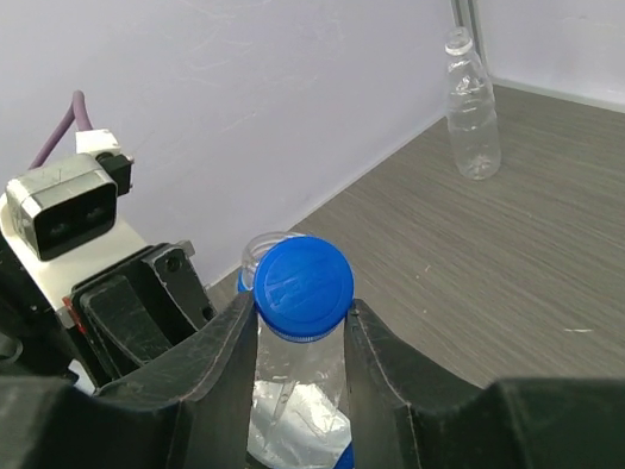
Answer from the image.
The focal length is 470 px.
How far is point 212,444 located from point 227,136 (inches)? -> Measured in 3D, the distance from point 212,444 to point 227,136 is 27.1 inches.
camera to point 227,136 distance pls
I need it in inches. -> The range from the camera to point 227,136 is 28.5 inches.
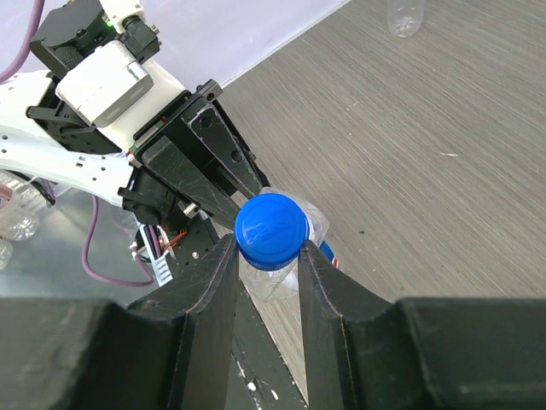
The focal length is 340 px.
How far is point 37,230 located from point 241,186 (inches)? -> Measured in 3D, the distance from point 37,230 to point 241,186 is 27.0 inches.
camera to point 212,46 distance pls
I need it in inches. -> The range from the camera to point 212,46 is 28.6 inches.
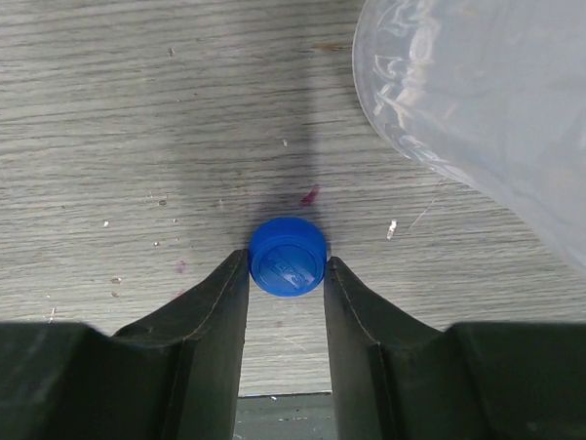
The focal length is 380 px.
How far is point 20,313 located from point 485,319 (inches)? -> Measured in 3D, the distance from point 20,313 to point 485,319 is 8.3 inches.
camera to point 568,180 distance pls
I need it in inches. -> The range from the camera to point 568,180 is 5.5 inches.
